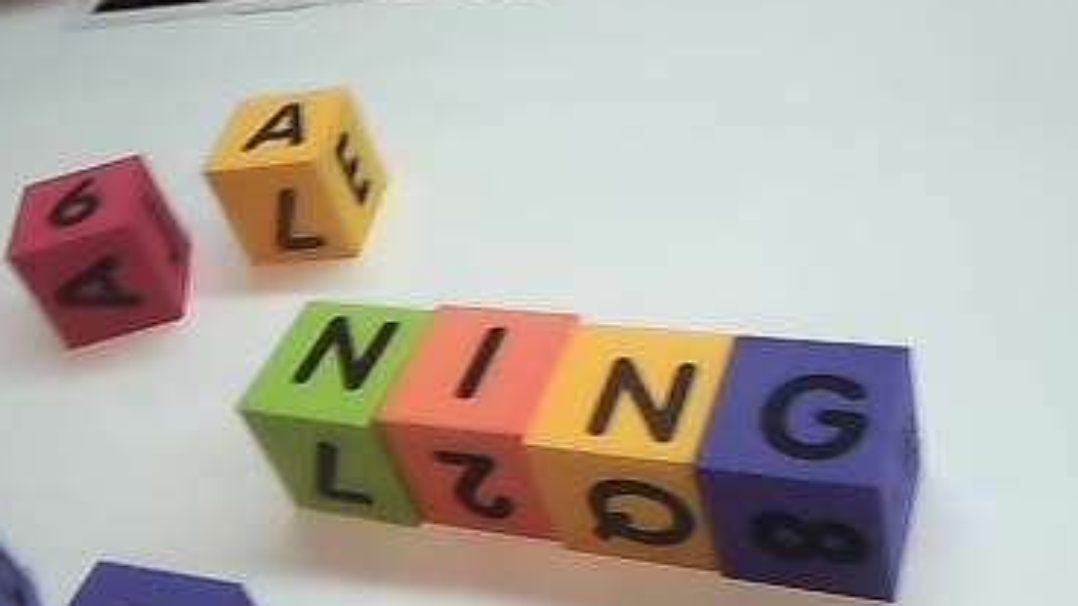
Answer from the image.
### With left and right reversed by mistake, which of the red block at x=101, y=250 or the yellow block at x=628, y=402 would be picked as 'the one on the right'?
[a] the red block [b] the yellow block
a

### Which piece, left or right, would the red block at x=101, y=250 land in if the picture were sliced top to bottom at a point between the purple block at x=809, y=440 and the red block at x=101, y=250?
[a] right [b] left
b

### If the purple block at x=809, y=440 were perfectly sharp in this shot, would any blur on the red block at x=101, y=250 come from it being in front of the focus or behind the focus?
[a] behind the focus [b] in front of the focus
a

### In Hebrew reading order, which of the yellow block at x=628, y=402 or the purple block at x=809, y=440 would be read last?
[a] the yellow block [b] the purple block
a

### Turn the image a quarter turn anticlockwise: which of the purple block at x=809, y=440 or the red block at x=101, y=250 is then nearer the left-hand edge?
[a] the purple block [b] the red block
b

